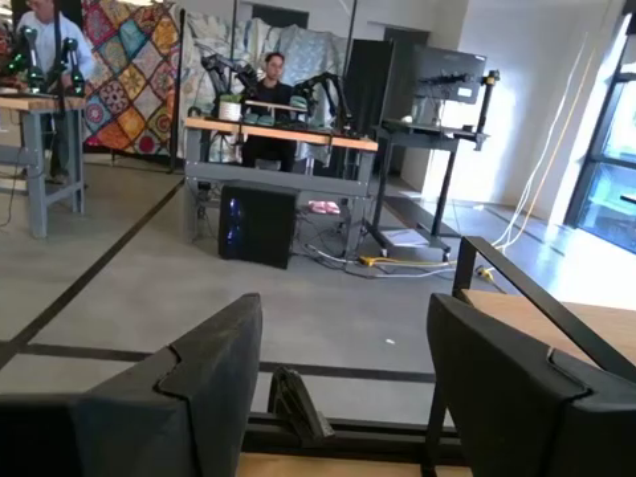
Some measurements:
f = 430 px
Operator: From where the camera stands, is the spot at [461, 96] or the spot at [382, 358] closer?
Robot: That's the spot at [382, 358].
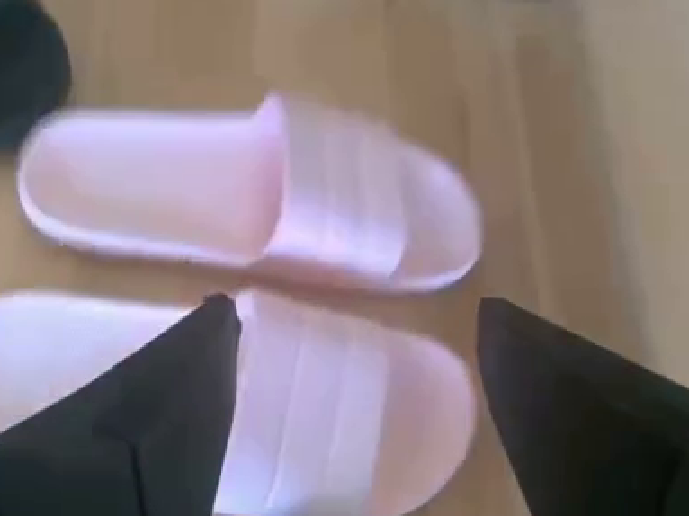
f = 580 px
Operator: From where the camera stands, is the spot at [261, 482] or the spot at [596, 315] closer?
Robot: That's the spot at [261, 482].
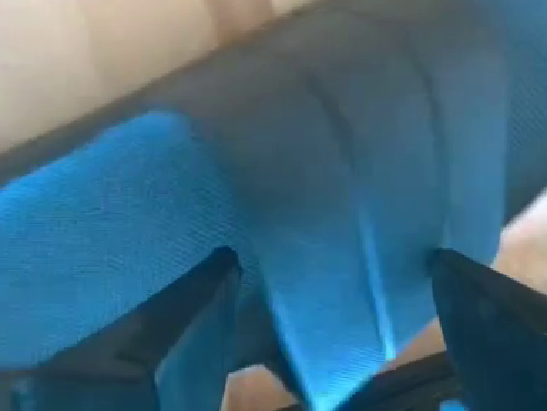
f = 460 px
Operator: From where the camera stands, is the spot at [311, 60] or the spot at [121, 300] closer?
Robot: That's the spot at [311, 60].
